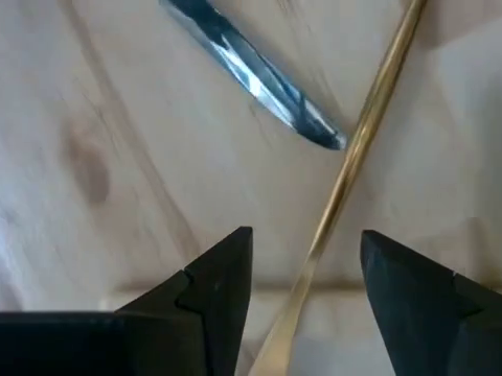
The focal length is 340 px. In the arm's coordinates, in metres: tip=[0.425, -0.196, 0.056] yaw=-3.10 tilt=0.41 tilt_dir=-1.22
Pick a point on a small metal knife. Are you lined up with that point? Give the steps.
Small metal knife: pixel (265, 81)
Going straight down, the gripper lands at: (310, 237)
Offset right in the image ≈ -0.018 m
Offset up in the image ≈ 0.067 m
Image right, in the arm's axes = (cos(yaw), sin(yaw)) = (cos(-3.10), sin(-3.10)) = (-0.999, -0.042)
Image up, in the arm's axes = (-sin(yaw), cos(yaw)) = (0.042, -0.999)
Move = offset right · image right + offset up · image up = -0.018 · (-0.999, -0.042) + 0.067 · (0.042, -0.999) = (0.021, -0.066) m
Target = tip + move = (0.425, -0.196) + (0.021, -0.066) = (0.446, -0.262) m
Length of the move = √(0.021² + (-0.066)²) = 0.069 m
Lined up (within 0.02 m)? 0.069 ≥ 0.02, so no
